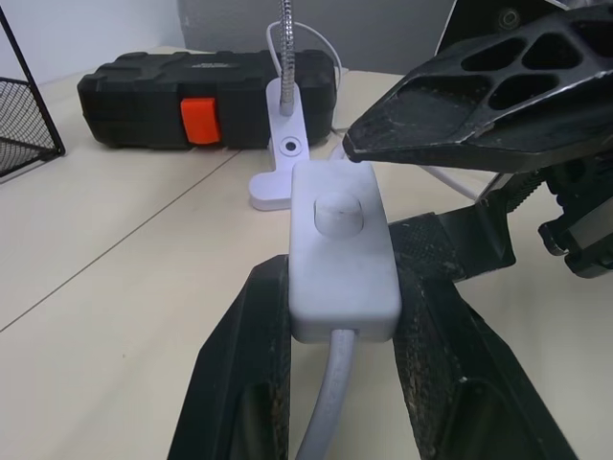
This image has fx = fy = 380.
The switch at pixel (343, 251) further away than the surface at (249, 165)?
No
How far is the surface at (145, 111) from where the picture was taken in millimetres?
359 millimeters
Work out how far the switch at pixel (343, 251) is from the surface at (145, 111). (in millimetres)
340 millimeters
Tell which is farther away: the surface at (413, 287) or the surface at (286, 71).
The surface at (286, 71)
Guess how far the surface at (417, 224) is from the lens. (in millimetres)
149 millimeters
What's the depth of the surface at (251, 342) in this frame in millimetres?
66 millimeters
